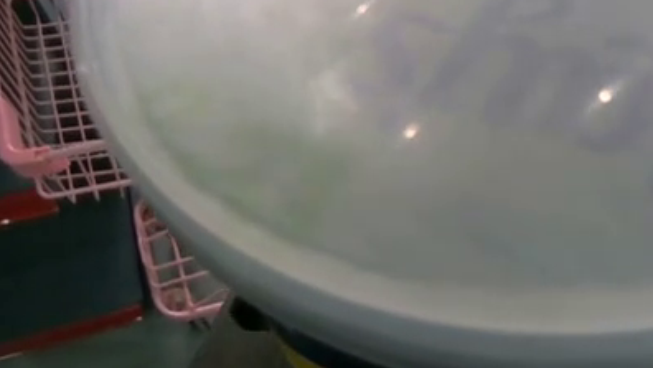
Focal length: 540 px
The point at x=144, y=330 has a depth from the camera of 117.4 centimetres.
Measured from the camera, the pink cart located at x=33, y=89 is 62.6 centimetres away.
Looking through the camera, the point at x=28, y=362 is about 113.6 centimetres away.
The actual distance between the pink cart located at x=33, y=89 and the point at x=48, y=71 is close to 4.9 centimetres.
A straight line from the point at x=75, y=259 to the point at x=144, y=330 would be 20.7 centimetres long.
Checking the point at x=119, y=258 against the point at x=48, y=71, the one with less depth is the point at x=48, y=71.
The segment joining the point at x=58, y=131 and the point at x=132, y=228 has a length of 50.7 centimetres.
